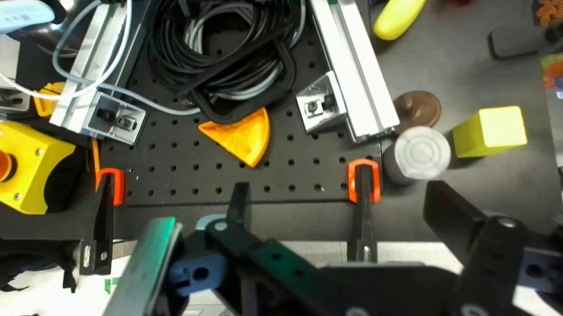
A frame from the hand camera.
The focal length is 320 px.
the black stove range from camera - not in this picture
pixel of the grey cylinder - <422, 153>
